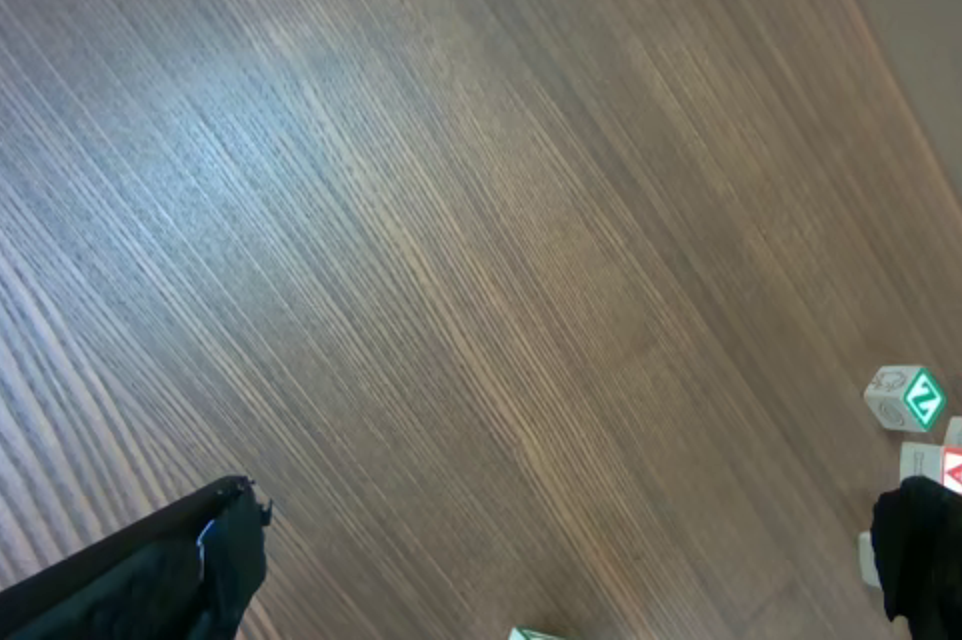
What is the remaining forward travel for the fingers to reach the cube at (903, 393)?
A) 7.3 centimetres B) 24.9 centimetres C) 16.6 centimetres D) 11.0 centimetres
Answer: B) 24.9 centimetres
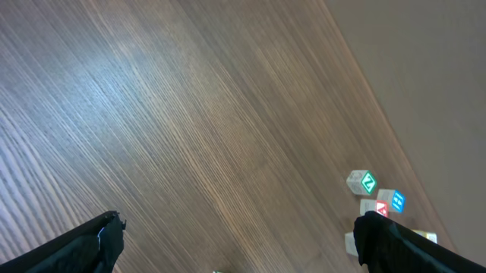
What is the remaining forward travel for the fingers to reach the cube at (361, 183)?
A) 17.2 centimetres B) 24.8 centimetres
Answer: B) 24.8 centimetres
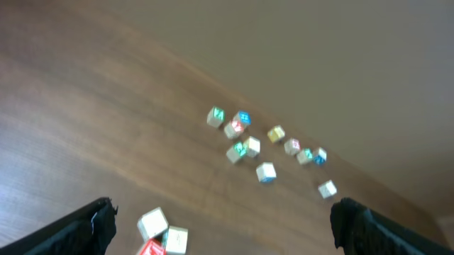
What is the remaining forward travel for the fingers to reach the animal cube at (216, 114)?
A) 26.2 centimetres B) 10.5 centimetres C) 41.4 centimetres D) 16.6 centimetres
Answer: C) 41.4 centimetres
